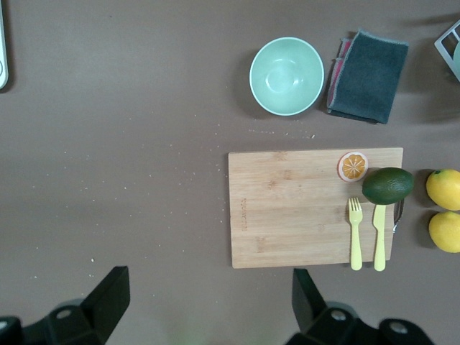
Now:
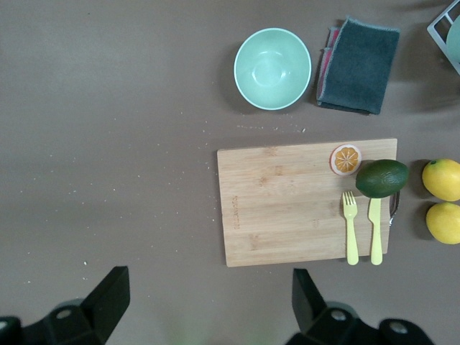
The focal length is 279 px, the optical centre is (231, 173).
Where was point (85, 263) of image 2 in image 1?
[92, 260]
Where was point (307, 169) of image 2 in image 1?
[316, 175]
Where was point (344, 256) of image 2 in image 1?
[348, 262]
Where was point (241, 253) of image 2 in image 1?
[247, 255]
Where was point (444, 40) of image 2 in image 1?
[451, 55]
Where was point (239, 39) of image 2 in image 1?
[255, 46]
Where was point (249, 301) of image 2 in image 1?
[252, 303]
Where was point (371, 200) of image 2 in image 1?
[377, 206]
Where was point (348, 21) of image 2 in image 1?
[360, 34]
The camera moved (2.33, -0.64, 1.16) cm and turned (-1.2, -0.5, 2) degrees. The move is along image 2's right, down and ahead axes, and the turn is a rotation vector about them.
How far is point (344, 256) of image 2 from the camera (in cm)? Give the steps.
Same point in image 1: (348, 262)
Lens distortion: small
With the camera's turn undone = (348, 262) rotated by (1.2, 0.5, -2) degrees = (353, 252)
Shift in x = 353 − 344 = 9 px, too small to triangulate
Depth ≈ 56.1 cm
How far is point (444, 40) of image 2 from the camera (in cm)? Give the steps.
Same point in image 1: (451, 55)
Lens distortion: small
With the camera's turn undone = (451, 55) rotated by (1.2, 0.5, -2) degrees = (453, 39)
Shift in x = 453 − 444 = 9 px, too small to triangulate
Depth ≈ 46.2 cm
